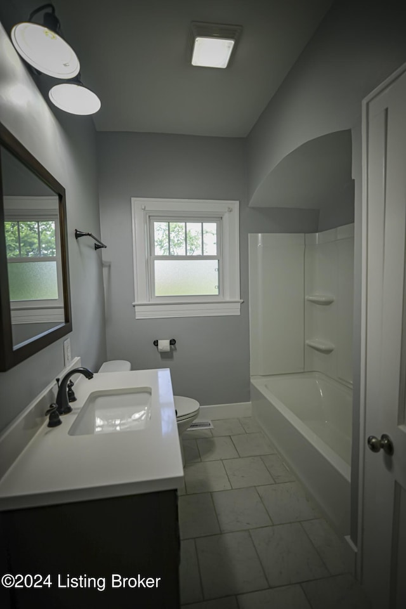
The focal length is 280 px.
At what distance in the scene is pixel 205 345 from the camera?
2.80 m

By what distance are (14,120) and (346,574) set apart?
2.38 meters

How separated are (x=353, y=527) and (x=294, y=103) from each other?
2.36 m

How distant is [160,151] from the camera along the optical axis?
259 centimetres

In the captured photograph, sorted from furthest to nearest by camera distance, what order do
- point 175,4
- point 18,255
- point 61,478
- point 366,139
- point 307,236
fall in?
point 307,236, point 175,4, point 366,139, point 18,255, point 61,478

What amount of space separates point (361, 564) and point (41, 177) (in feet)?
7.23

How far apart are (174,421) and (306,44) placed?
2.13 meters

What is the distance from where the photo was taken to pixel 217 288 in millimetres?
2846

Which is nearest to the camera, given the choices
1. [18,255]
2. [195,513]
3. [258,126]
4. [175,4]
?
[18,255]

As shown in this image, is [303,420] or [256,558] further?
[303,420]

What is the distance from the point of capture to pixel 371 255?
45.4 inches

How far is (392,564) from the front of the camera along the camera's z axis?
3.49 feet

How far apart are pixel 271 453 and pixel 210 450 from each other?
50 centimetres

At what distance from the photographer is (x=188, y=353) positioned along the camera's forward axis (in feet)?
9.10

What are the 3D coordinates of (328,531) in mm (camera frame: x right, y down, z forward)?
(699, 1268, 1579)

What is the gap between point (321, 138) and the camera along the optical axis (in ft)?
5.15

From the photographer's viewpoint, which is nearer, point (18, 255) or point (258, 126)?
point (18, 255)

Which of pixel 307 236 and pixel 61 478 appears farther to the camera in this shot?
pixel 307 236

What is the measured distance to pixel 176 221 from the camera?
2.72 m

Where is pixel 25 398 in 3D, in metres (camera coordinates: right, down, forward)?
(-0.65, 0.34, 1.04)

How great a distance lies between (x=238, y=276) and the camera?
279 centimetres

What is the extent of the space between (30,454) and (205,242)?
2245 mm

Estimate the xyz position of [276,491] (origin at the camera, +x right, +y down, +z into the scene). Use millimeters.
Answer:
(487, 1246, 1882)
